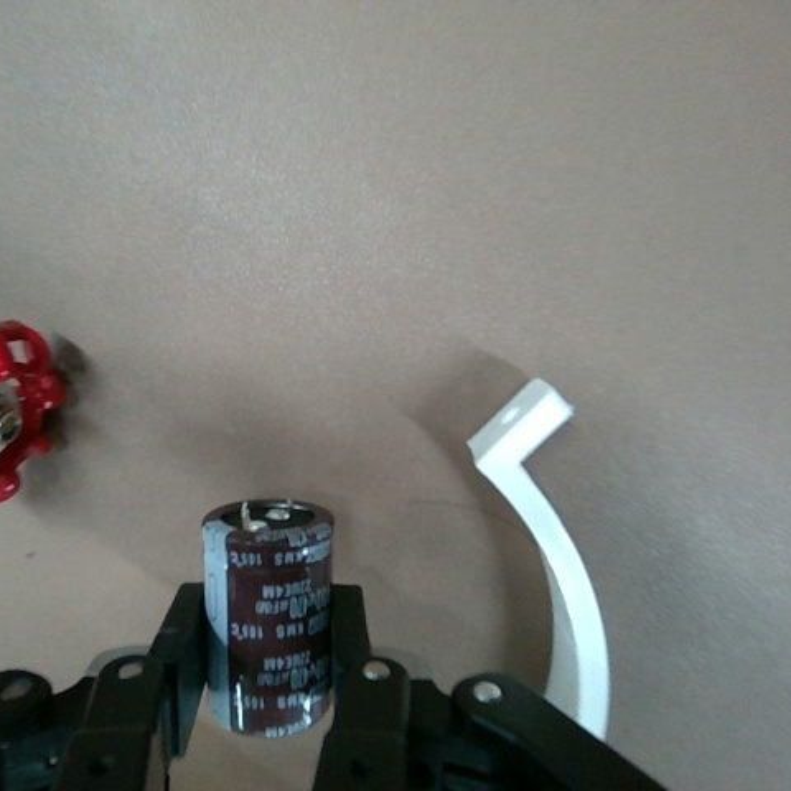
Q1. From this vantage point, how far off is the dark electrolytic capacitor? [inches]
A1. 5.3 inches.

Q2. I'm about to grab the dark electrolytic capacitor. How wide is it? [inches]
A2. 1.1 inches.

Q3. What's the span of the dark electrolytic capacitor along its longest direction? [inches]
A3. 2.0 inches.

